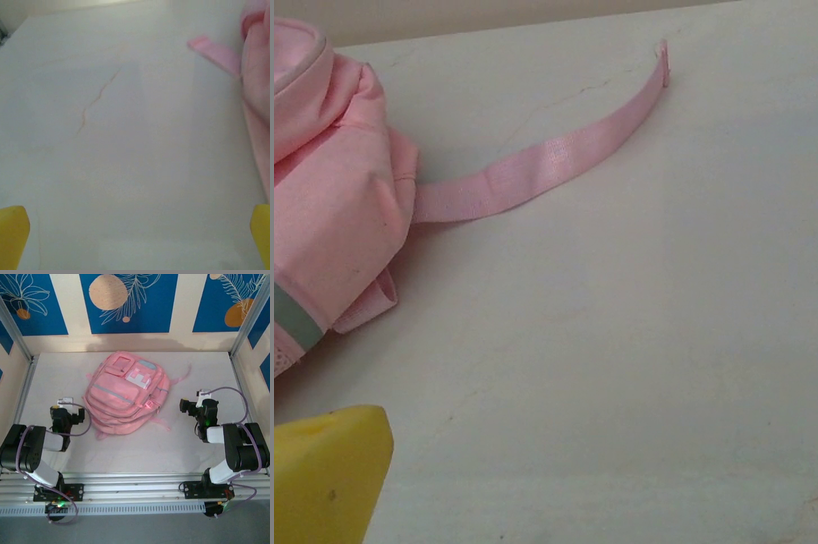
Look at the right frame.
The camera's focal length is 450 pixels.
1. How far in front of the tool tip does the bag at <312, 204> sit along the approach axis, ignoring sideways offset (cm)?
9
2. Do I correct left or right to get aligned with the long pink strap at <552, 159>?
left
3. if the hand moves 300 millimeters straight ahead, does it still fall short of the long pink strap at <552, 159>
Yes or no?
no
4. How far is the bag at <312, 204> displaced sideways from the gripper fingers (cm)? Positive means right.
-12
